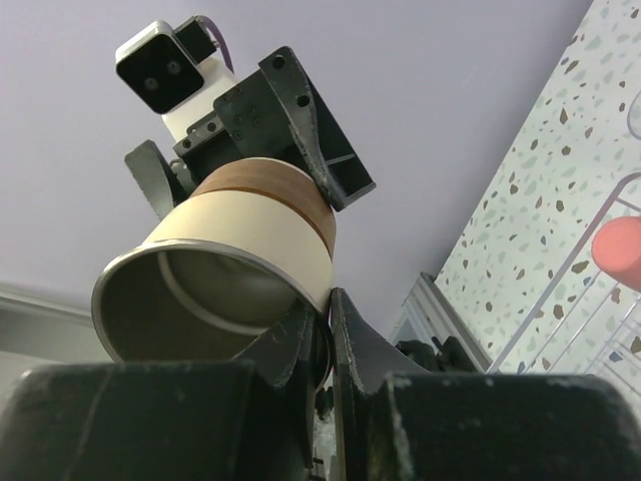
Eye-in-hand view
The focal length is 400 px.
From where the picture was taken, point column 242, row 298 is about 17.1 centimetres away.
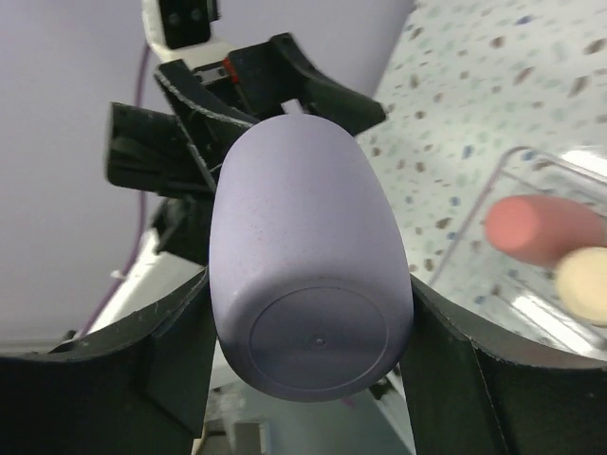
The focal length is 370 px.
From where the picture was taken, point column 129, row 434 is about 7.1 centimetres away.
